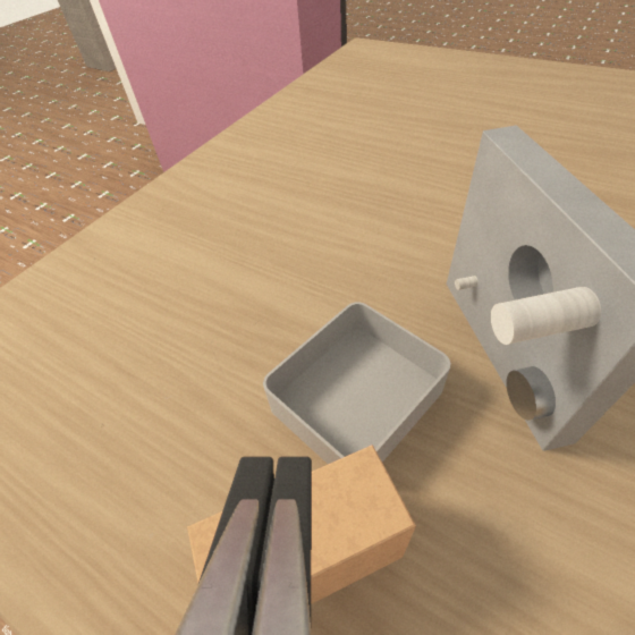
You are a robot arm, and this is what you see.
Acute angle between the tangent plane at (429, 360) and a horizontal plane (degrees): 90
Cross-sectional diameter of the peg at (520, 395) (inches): 1
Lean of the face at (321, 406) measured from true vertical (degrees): 90
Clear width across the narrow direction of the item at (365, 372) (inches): 3
